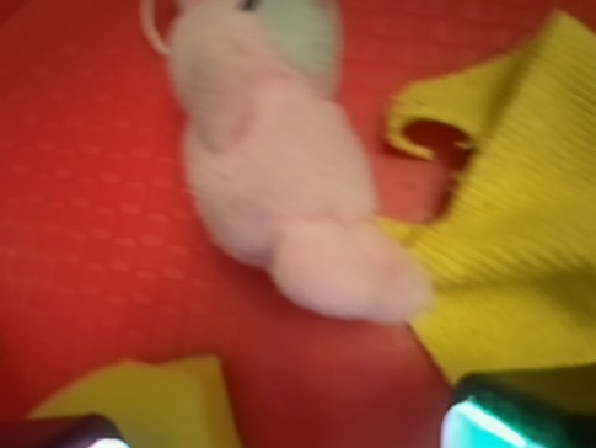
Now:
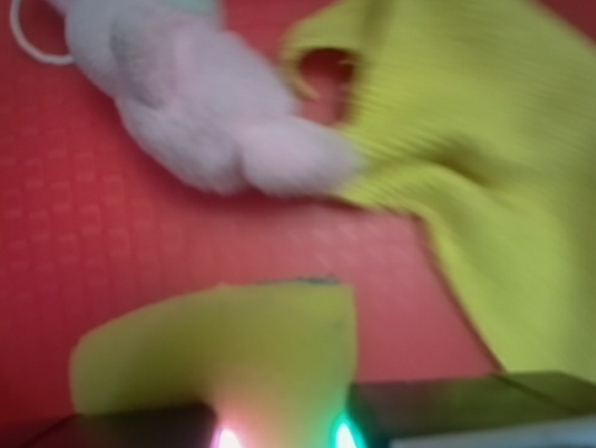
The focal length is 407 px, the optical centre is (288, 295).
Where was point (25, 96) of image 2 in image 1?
[127, 89]
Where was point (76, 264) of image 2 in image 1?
[126, 271]
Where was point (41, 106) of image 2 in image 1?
[139, 102]
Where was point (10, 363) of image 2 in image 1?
[31, 355]
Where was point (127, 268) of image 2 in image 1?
[175, 290]
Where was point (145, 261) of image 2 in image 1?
[197, 288]
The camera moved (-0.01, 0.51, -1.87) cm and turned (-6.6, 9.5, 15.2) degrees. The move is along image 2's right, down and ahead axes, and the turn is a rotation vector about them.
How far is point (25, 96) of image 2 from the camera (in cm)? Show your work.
Match in image 1: (127, 89)
Lens distortion: too large to triangulate
Depth: about 11.7 cm
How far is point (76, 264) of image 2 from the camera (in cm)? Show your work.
Match in image 1: (126, 271)
Lens distortion: small
With the camera's turn undone = (126, 271) rotated by (6.6, -9.5, -15.2) degrees = (33, 277)
Shift in x = 33 - 76 = -43 px
Pixels from centre = 33 - 288 = -255 px
Depth = (focal length * move right - pixels from centre * move ahead) / shift = (407 * (-0.01) - (-255) * (-1.87)) / (-43) = (-4.07 - 476.85) / (-43) = -480.92 / (-43) = 11.2 cm
